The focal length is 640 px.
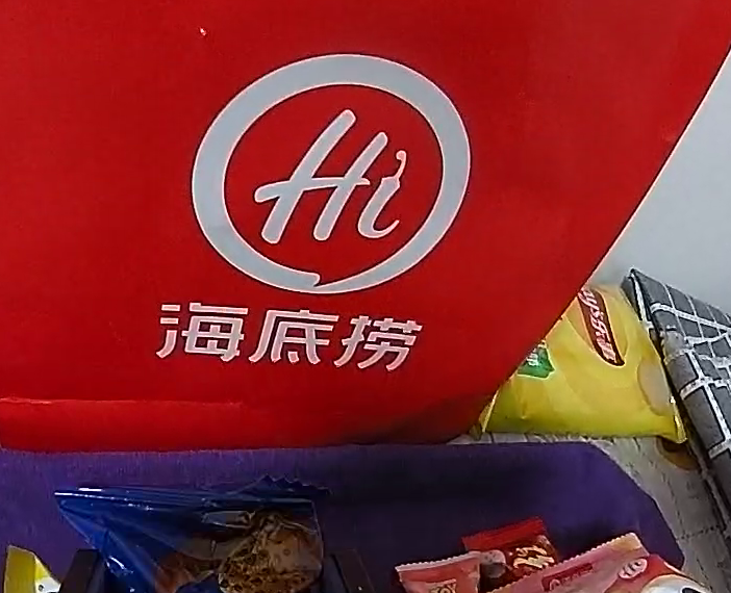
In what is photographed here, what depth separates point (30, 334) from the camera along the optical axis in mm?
192

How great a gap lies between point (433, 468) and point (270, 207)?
0.151 metres

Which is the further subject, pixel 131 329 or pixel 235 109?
pixel 131 329

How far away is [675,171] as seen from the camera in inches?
16.70

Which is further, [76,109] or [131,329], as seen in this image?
[131,329]

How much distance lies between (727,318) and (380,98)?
1.651ft

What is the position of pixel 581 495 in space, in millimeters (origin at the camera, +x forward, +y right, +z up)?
(304, 114, -95)

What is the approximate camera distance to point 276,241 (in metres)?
0.194

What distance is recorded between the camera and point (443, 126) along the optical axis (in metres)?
0.180

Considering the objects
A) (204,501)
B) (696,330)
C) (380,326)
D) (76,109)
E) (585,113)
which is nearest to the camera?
(204,501)

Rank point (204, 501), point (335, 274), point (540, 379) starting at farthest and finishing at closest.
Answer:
1. point (540, 379)
2. point (335, 274)
3. point (204, 501)

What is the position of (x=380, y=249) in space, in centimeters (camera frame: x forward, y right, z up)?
(20.6, 0.5, 1.5)

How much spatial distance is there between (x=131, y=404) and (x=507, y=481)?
180mm

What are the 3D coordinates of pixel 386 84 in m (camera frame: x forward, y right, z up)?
(0.166, 0.008, 0.057)

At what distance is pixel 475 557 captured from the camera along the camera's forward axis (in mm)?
265

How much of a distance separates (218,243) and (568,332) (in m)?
0.237

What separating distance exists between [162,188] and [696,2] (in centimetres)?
16.9

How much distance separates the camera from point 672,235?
470mm

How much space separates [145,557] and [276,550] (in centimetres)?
2.4

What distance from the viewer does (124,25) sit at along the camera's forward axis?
0.439 feet

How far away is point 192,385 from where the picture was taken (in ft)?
0.755

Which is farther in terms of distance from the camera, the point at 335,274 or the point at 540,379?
the point at 540,379

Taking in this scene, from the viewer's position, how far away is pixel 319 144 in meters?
0.174
